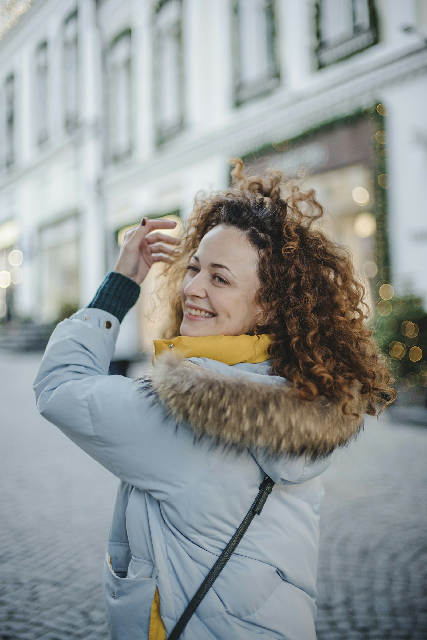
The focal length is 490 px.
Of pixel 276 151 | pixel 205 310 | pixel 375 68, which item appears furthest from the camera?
pixel 276 151

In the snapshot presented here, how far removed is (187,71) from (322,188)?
5.13 meters

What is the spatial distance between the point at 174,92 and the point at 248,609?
1313cm

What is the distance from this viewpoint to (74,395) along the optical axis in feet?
4.03

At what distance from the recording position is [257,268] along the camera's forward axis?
1.52 metres

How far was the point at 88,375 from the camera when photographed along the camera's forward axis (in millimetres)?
1331

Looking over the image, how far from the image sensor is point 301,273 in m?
1.53

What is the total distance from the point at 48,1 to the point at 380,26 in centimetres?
1365

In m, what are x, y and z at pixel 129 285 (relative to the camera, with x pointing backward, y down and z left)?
(-1.67, -0.12, 0.28)

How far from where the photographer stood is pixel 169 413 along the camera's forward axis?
3.71ft

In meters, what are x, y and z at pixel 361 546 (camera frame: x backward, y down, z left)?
(-2.98, 1.37, -0.90)

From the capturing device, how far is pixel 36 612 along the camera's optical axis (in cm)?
234

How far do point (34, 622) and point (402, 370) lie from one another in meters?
5.40

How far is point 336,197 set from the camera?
8984mm

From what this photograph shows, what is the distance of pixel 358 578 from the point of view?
2.61 metres

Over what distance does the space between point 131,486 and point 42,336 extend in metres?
15.4

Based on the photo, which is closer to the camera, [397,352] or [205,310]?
[205,310]

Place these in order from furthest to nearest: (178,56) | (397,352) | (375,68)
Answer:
(178,56) → (375,68) → (397,352)

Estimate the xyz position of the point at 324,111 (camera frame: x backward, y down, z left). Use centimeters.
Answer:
(-891, -378, -202)

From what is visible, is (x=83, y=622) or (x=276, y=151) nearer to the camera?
(x=83, y=622)

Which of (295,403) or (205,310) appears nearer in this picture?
(295,403)

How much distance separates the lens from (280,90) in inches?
382

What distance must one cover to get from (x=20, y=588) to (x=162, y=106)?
40.6 feet
